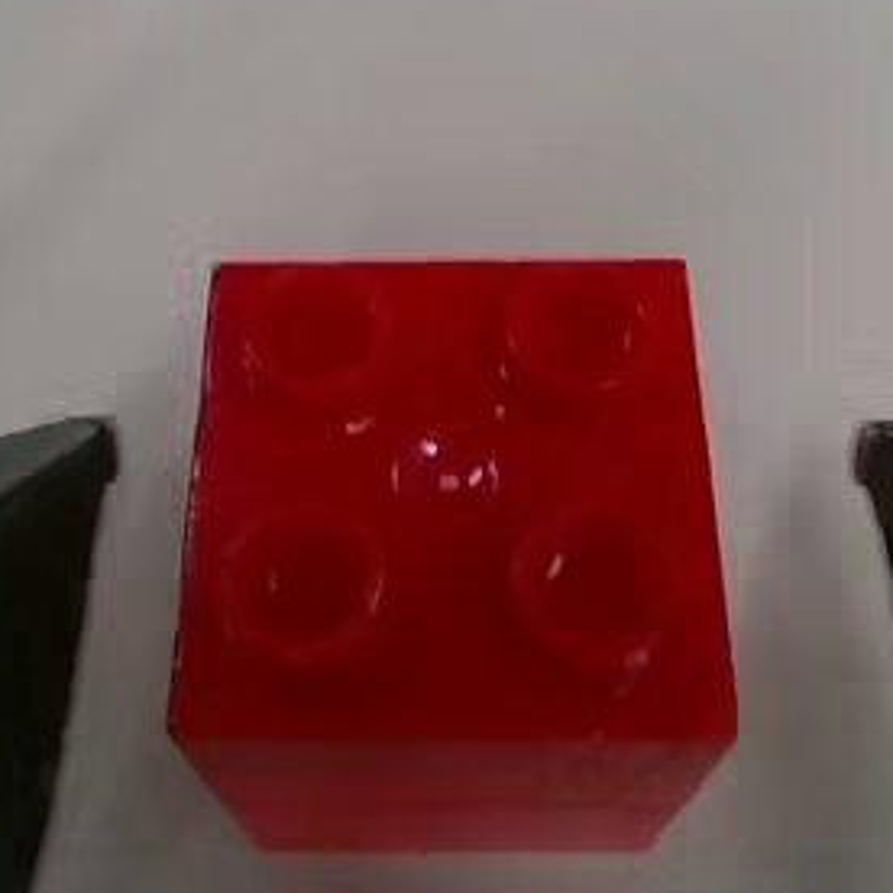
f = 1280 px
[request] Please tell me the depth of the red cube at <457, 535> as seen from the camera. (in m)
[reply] Roughly 0.078 m from the viewpoint.
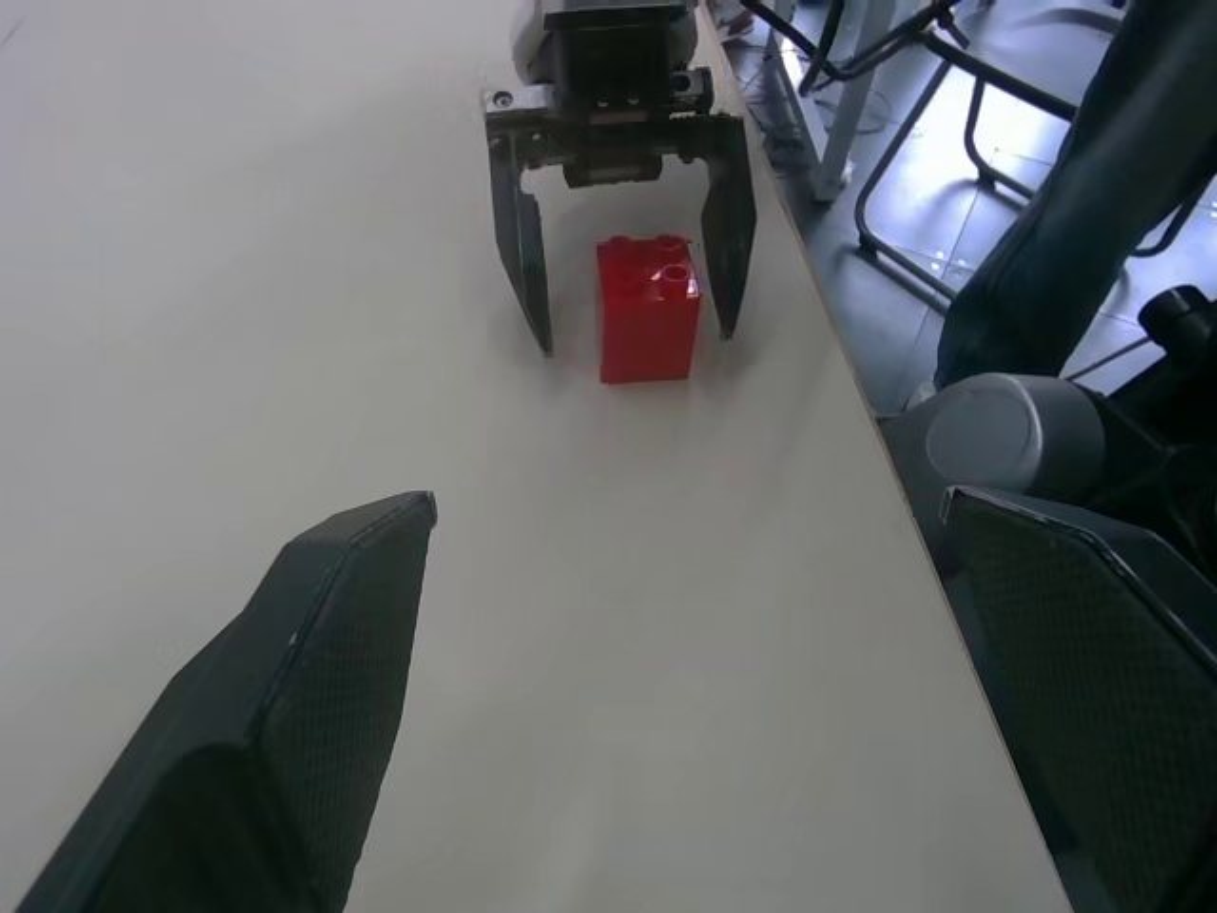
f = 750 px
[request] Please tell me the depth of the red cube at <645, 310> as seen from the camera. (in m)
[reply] Roughly 0.237 m from the viewpoint.
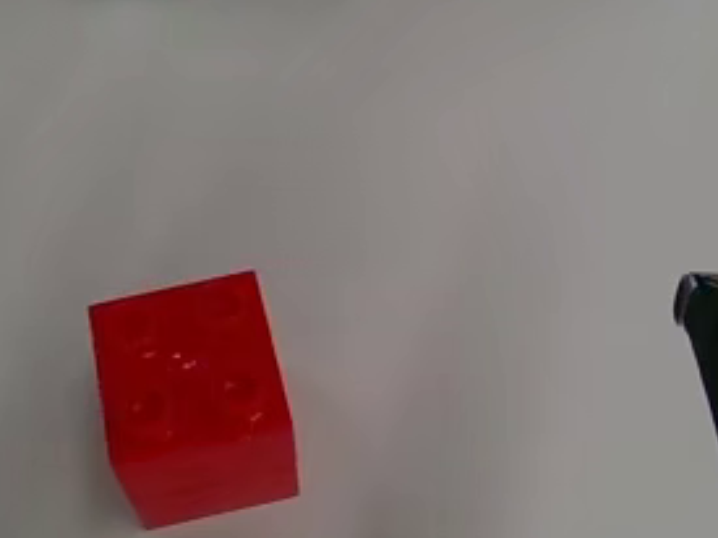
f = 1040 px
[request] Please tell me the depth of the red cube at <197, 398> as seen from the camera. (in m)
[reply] Roughly 0.172 m from the viewpoint.
